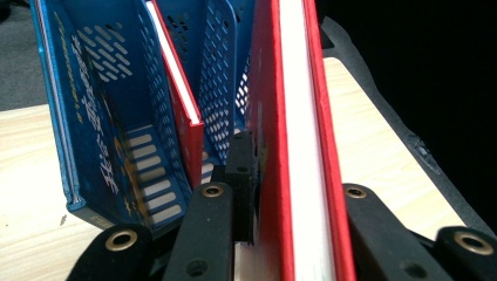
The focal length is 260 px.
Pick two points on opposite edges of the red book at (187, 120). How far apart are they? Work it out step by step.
Real size ~ 17.1 cm
Opposite edges: (165, 26), (201, 176)
Size in pixels = sqrt((201 - 165)**2 + (176 - 26)**2) = 154 px
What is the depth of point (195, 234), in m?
0.06
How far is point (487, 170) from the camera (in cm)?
100.6
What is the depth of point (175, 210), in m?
0.41
